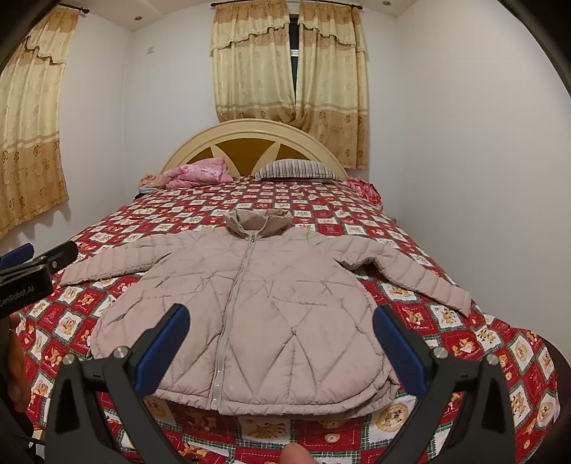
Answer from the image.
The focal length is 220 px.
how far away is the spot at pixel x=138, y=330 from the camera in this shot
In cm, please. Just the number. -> 26.1
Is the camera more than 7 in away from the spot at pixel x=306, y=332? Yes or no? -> yes
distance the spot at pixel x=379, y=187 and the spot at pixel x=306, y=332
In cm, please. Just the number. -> 209.1
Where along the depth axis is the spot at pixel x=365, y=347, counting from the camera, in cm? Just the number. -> 22.0
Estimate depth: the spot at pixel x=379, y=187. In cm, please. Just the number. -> 197.8
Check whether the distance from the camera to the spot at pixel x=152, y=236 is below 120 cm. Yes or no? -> yes
